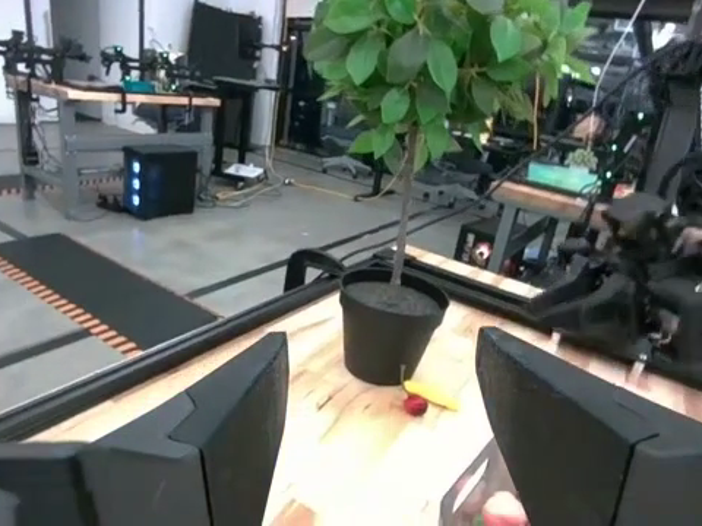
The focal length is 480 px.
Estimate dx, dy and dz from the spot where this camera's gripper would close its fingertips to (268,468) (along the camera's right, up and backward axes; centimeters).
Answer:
(-2.2, -1.8, 2.3)

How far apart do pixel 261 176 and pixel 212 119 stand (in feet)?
3.268

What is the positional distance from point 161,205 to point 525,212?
8.916 ft

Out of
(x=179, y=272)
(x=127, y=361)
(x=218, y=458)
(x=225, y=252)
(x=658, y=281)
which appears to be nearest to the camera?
(x=218, y=458)

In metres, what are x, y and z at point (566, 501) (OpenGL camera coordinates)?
(0.033, -0.036, -0.072)

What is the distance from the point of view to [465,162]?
5201mm

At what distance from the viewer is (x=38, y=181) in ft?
12.349

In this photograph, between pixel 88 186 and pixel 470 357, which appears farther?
pixel 88 186

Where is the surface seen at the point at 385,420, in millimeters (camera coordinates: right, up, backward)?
(34, -160, -481)

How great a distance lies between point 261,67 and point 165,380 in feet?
17.224

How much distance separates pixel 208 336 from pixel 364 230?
12.351ft

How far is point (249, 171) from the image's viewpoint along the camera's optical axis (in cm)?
496.2

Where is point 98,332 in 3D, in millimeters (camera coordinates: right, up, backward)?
(-1139, -313, -2086)

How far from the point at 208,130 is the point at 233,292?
1.995 m

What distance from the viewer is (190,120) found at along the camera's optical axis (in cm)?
411.1

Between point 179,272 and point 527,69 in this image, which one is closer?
point 527,69

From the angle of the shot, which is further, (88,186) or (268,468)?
(88,186)

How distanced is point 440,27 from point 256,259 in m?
2.958

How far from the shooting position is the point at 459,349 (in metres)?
0.644

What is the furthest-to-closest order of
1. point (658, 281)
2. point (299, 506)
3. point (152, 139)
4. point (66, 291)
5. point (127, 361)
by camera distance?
point (152, 139) > point (66, 291) > point (127, 361) > point (658, 281) > point (299, 506)

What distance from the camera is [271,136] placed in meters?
5.652

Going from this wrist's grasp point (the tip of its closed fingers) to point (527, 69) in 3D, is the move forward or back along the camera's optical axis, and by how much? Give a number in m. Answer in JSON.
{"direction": "forward", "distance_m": 0.261}

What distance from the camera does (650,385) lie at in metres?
0.638

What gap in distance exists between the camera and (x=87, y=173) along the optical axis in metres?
3.633

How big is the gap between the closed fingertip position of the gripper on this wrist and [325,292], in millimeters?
625

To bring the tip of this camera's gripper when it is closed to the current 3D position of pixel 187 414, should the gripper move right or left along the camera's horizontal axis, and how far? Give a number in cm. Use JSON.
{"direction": "left", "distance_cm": 3.0}

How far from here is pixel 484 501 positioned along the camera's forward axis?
0.369m
